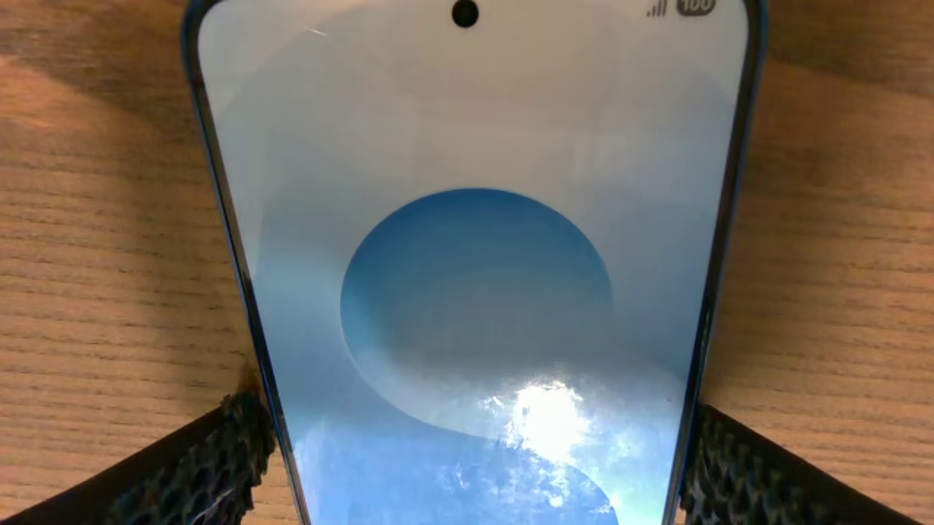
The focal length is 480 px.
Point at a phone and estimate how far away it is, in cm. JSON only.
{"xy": [475, 150], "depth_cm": 6.5}
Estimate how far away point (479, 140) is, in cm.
6.4
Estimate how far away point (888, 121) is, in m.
0.072
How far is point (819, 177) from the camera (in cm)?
7.5
